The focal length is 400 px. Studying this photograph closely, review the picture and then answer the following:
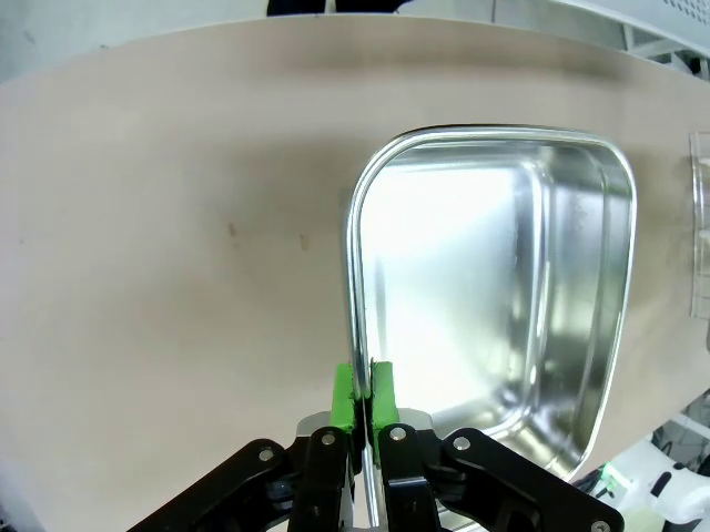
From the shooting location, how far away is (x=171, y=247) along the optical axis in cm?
29.5

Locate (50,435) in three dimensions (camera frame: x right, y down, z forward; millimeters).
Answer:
(-293, 157, 285)

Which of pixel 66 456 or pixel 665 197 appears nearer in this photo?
pixel 66 456

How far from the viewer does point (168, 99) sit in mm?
273

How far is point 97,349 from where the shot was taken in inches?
11.40

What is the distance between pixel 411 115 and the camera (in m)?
0.328

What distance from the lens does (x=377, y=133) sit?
0.323 m

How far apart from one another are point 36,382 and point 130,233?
6.89 inches

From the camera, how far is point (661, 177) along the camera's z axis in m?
0.432

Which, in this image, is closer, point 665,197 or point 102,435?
point 102,435

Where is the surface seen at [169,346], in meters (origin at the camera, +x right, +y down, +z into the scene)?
(-0.154, 0.062, 0.307)

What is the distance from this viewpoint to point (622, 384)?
0.476 metres

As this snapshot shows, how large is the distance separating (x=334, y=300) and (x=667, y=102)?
21.61 inches

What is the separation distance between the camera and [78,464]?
0.297 metres

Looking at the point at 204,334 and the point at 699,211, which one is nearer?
the point at 204,334

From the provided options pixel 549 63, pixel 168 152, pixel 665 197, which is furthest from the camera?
pixel 665 197

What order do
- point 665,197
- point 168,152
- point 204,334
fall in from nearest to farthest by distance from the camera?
point 168,152 < point 204,334 < point 665,197

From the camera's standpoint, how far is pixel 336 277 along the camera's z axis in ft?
1.101

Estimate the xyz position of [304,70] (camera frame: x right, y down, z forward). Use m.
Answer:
(-0.041, -0.164, 0.298)

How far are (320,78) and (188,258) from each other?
0.180 m

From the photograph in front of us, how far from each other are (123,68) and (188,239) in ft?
0.508

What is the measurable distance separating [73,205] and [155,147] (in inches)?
3.31

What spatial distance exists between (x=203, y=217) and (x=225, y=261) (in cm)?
3.9
